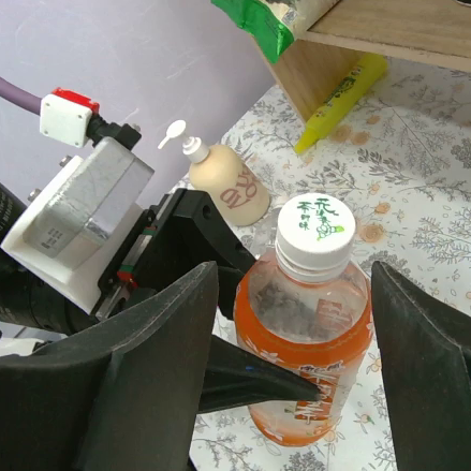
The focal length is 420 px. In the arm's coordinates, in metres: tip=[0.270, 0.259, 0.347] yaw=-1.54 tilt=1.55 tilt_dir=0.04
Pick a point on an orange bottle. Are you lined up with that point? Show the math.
Orange bottle: pixel (303, 302)
Where the gripper would land if it went straight down: (343, 323)
Error right in the picture ≈ -0.012 m
Error up in the picture ≈ 0.006 m
Picture right, in the arm's axes = (cos(yaw), sin(yaw)) = (cos(-1.54), sin(-1.54)) = (0.031, -1.000)
Picture up, in the arm's axes = (-sin(yaw), cos(yaw)) = (1.000, 0.031)
Move = error right · picture right + error up · picture up = -0.012 · (0.031, -1.000) + 0.006 · (1.000, 0.031) = (0.006, 0.012) m
New position = tip + move = (0.270, 0.259) + (0.006, 0.012) = (0.276, 0.271) m
Length of the move = √(0.006² + 0.012²) = 0.013 m
Lined up (within 0.02 m)? 0.013 < 0.02, so yes
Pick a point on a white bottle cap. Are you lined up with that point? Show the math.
White bottle cap: pixel (317, 224)
Where the gripper would land if it went straight down: (343, 323)
Error right in the picture ≈ 0.010 m, after correcting for the viewing angle (in raw pixels, the point is left of the landing spot)
Error up in the picture ≈ 0.018 m
Picture right, in the arm's axes = (cos(yaw), sin(yaw)) = (cos(-1.54), sin(-1.54)) = (0.031, -1.000)
Picture up, in the arm's axes = (-sin(yaw), cos(yaw)) = (1.000, 0.031)
Move = error right · picture right + error up · picture up = 0.010 · (0.031, -1.000) + 0.018 · (1.000, 0.031) = (0.018, -0.009) m
New position = tip + move = (0.270, 0.259) + (0.018, -0.009) = (0.288, 0.250) m
Length of the move = √(0.018² + (-0.009)²) = 0.02012 m
Lined up (within 0.02 m)? 0.02012 ≥ 0.02, so no
